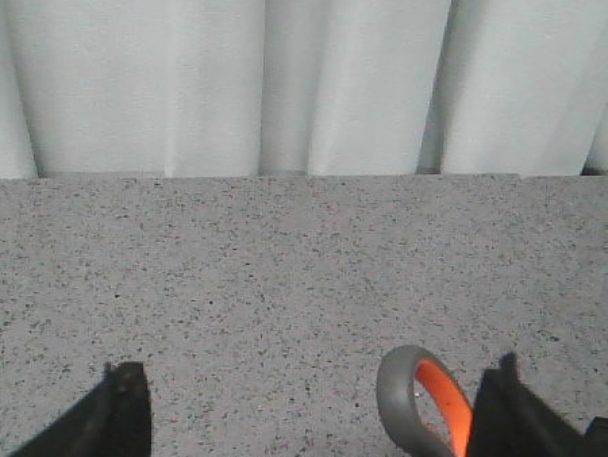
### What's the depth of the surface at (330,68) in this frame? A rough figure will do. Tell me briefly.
Close to 46 cm.

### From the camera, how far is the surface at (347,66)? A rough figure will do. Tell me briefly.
About 45 cm.

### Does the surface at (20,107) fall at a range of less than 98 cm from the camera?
Yes

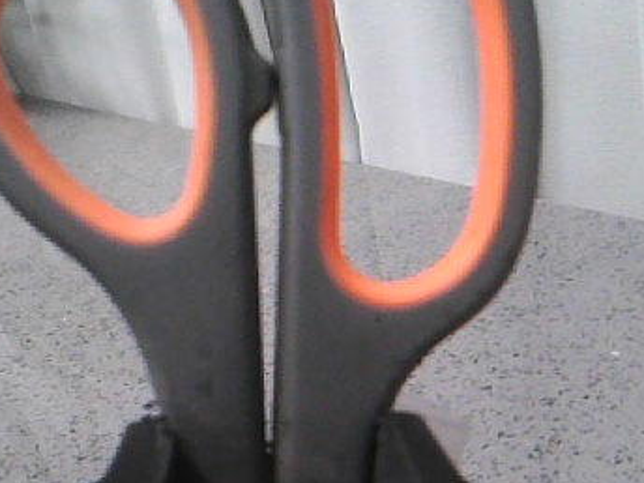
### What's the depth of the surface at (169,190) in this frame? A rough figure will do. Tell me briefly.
Close to 60 cm.

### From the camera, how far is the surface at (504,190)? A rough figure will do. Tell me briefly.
About 12 cm.

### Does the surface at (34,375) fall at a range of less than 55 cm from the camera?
Yes

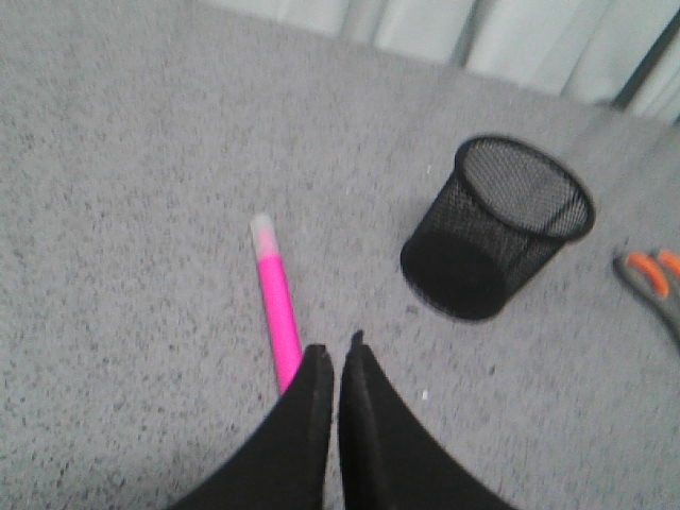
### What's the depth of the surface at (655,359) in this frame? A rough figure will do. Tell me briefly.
Close to 39 cm.

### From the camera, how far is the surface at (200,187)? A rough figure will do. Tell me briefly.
About 36 cm.

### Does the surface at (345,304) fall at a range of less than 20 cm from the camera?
No

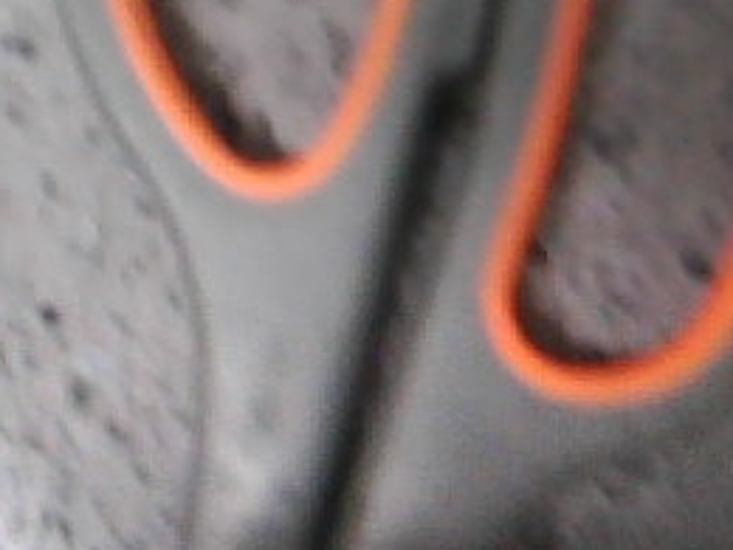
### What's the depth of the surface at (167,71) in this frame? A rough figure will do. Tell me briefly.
Close to 13 cm.

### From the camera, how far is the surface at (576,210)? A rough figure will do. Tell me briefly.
About 14 cm.

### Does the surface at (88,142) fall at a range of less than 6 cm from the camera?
No

